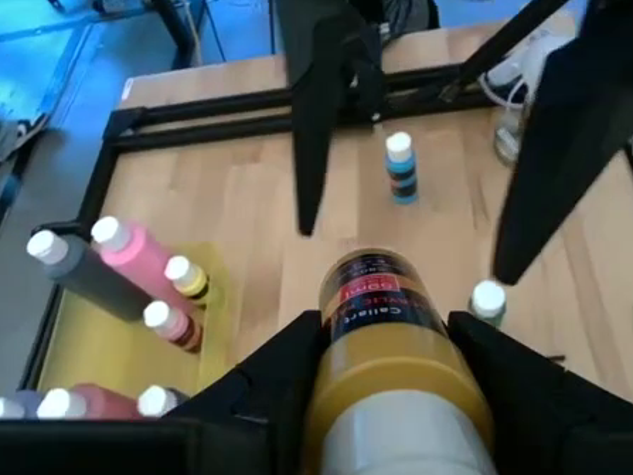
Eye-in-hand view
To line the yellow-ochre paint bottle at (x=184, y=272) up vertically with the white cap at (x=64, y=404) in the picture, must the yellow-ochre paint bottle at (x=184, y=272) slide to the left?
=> yes
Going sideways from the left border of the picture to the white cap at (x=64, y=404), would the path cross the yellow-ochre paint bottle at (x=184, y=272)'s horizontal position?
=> no
